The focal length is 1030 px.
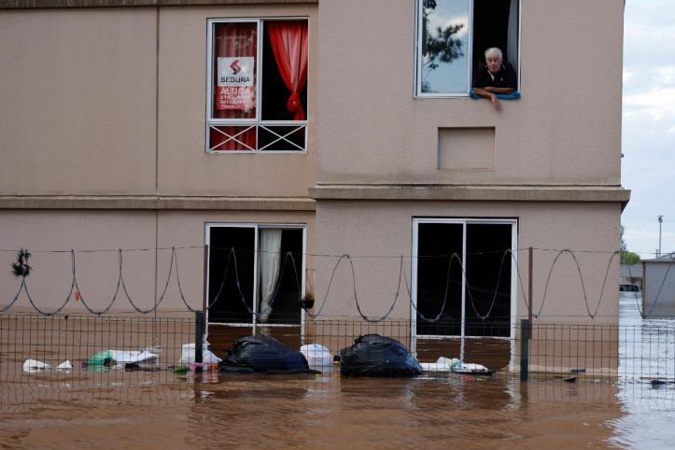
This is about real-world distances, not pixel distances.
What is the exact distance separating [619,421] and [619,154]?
307 inches

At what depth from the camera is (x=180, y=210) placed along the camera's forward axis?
19.1 metres

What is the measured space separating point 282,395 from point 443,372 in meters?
2.86

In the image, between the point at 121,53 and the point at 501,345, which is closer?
the point at 501,345

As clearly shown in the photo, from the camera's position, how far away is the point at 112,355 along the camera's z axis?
44.0 feet

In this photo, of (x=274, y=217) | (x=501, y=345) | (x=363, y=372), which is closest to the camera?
(x=363, y=372)

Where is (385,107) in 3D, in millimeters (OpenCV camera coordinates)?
(790, -1942, 17063)

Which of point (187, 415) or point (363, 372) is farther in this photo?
point (363, 372)

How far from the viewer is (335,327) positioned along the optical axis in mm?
16832

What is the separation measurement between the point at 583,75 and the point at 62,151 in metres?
9.71

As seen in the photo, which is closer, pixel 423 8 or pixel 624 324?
pixel 423 8

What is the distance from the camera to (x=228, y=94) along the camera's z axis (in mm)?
19223

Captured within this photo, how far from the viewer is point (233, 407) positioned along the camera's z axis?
9831 millimetres

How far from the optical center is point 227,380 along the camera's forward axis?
38.8 ft

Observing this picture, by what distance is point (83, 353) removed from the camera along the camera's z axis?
1454cm

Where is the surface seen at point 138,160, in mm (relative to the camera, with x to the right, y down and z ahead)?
(-3722, -1213, 19340)

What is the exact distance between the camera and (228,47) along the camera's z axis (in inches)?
756

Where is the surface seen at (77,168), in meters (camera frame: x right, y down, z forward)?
(-4.91, -1.06, 19.50)

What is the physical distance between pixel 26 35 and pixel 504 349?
11.0 m

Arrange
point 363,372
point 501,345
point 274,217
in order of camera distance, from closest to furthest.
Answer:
point 363,372
point 501,345
point 274,217

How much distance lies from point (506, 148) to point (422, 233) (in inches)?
76.9

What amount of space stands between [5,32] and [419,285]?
949 cm

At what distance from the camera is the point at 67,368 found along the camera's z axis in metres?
12.7
